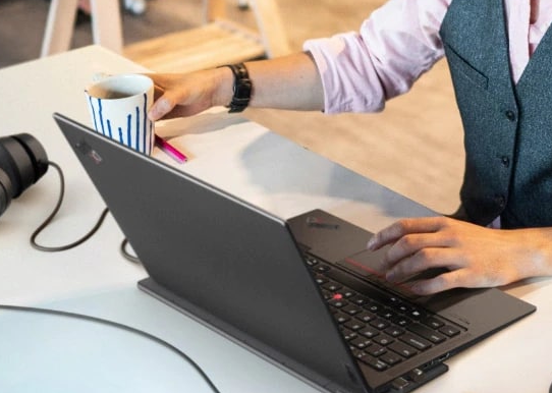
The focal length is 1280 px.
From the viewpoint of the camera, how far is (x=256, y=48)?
12.7 feet

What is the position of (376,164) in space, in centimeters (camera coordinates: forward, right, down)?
(328, 26, -8)

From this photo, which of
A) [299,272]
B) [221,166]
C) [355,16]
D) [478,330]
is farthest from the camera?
[355,16]

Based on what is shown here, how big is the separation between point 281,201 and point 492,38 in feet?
1.15

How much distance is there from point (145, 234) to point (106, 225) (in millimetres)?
228

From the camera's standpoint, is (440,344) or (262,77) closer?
(440,344)

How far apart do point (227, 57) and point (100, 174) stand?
2.57m

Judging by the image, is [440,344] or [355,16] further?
[355,16]

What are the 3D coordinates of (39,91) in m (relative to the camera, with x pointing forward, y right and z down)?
(1.85, -0.34, -0.15)

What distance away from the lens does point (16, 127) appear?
1736 millimetres

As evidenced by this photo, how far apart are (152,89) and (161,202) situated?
361mm

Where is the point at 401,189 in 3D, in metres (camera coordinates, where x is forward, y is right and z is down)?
(3.12, 0.31, -0.02)

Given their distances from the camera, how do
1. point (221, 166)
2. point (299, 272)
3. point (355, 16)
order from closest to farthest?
1. point (299, 272)
2. point (221, 166)
3. point (355, 16)

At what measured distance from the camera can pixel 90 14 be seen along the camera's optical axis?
14.3ft

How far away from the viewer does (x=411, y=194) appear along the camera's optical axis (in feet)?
10.2

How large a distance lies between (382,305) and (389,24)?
623 millimetres

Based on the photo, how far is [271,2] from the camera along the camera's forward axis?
3872 millimetres

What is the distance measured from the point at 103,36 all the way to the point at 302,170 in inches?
81.0

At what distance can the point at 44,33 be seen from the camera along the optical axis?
426 centimetres

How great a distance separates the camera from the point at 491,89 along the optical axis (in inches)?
65.2

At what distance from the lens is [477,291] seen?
4.40 ft

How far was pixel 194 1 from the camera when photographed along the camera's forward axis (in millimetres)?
4522

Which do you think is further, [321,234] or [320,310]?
[321,234]
